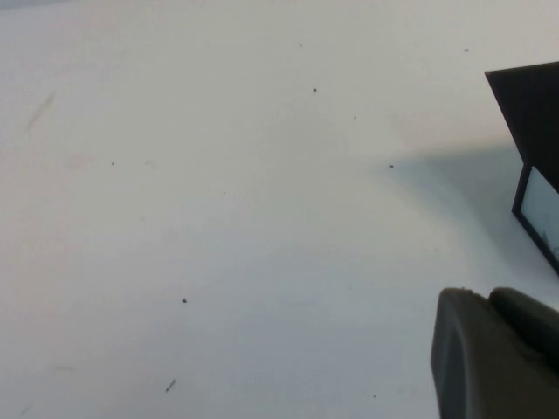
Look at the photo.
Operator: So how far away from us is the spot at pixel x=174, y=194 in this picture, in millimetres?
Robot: 360
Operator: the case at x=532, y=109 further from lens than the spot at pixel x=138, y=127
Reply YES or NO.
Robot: NO
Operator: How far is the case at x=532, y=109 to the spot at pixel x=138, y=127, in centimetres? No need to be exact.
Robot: 29
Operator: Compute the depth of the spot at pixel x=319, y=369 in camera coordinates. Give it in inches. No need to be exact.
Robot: 10
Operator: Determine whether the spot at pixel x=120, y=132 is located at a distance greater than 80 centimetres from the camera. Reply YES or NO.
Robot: NO
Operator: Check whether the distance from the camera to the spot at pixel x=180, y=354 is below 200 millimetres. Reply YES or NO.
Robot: NO
